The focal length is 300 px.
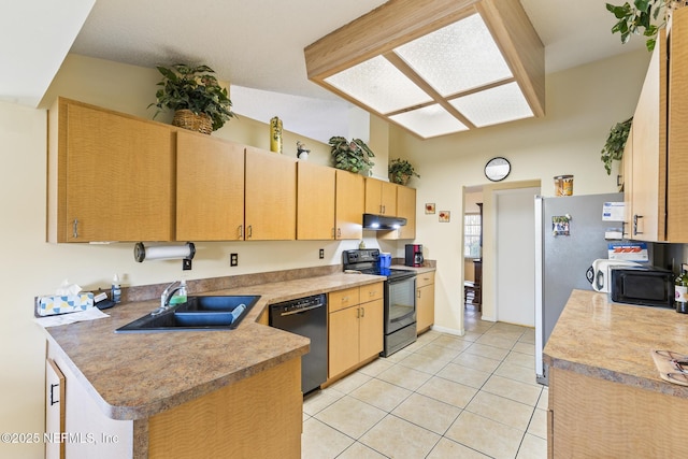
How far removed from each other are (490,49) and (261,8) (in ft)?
4.70

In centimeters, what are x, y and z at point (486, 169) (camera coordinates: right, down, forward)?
(187, -79, 398)

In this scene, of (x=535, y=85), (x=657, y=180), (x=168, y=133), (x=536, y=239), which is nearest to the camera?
(x=657, y=180)

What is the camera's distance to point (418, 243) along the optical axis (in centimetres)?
459

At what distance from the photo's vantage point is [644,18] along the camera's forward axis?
4.40 feet

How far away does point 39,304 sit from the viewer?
1.71 meters

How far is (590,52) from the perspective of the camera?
294 centimetres

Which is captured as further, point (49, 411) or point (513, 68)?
point (513, 68)

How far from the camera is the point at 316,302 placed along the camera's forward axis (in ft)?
8.46

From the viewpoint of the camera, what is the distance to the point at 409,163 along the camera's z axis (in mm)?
4535

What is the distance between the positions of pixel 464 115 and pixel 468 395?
2.55 m

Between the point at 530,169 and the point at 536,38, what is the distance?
1547 mm

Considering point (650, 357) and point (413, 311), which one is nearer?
point (650, 357)

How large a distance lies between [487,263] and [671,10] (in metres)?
4.16

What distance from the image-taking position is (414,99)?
8.44ft

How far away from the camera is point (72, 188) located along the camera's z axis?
5.42 ft

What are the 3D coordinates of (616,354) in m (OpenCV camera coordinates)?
(1.08, 0.50, 1.20)

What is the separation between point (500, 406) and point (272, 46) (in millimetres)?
3293

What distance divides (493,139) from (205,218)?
3.58 metres

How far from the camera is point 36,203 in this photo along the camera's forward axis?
1.79 meters

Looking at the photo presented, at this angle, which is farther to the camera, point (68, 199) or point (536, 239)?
point (536, 239)

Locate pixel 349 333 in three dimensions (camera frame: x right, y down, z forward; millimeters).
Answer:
(57, 1008, 2928)

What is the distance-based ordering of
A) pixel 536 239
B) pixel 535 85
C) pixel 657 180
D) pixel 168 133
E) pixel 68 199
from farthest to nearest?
pixel 536 239 > pixel 535 85 > pixel 168 133 > pixel 68 199 > pixel 657 180
